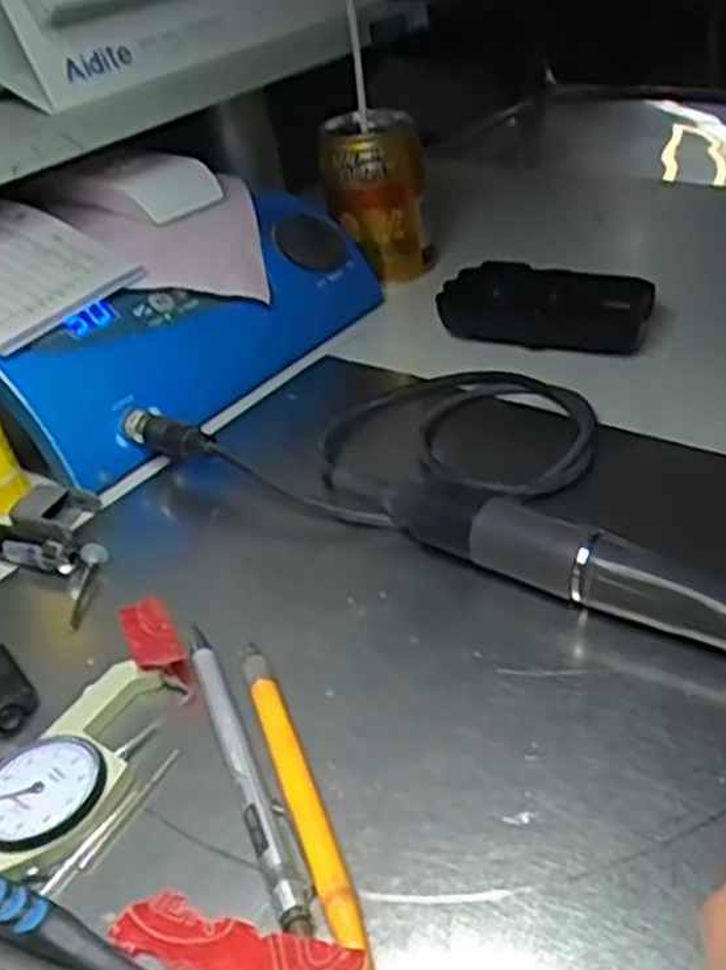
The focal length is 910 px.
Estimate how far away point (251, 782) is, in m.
0.27
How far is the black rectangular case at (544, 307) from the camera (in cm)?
47.7
